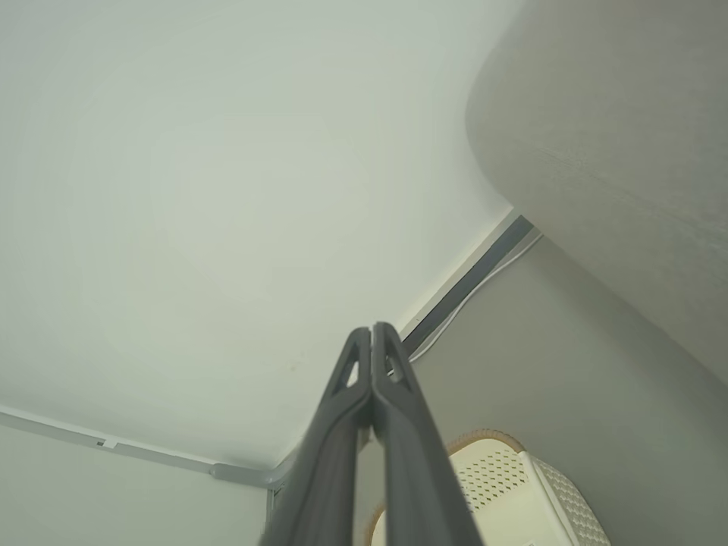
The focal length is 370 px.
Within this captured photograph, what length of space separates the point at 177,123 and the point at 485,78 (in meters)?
0.430

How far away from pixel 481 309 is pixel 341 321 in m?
0.296

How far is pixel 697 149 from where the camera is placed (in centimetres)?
18.3

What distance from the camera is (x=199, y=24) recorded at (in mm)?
507

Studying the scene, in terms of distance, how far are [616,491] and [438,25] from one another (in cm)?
66.0

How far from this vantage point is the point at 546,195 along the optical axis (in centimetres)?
31.7

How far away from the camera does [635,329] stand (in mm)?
500

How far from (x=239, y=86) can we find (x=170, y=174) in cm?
17.3

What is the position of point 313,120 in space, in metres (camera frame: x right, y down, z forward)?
(-0.079, -0.234, 0.594)

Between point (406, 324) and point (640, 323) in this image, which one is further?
point (406, 324)

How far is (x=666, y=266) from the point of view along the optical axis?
0.679 feet

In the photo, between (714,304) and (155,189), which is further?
(155,189)

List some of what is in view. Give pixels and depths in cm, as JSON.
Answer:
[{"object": "sofa", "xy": [693, 162], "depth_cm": 18.4}]

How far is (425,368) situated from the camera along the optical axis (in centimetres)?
81.3

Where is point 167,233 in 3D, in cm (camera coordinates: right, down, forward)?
(-33.6, -6.8, 64.6)

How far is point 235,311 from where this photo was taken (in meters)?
0.751

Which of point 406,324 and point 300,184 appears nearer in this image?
point 300,184

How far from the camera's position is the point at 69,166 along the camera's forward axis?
1.839 feet
